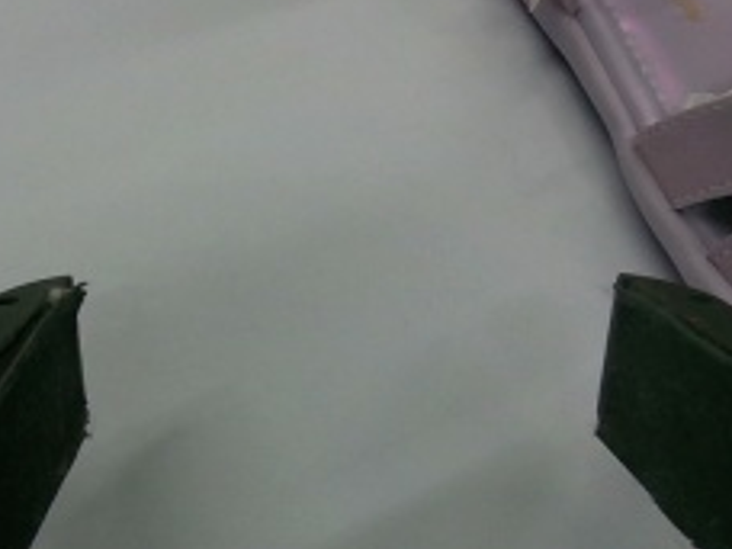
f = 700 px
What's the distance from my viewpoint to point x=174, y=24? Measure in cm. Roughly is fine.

Around 17 cm.

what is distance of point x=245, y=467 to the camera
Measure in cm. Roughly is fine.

Depth: 11 cm.

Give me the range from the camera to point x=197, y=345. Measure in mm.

123 mm.

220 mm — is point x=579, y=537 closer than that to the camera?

Yes.

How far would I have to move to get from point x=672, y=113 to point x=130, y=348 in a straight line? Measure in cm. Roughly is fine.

11 cm or so.

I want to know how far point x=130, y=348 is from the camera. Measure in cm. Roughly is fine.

Around 12 cm.

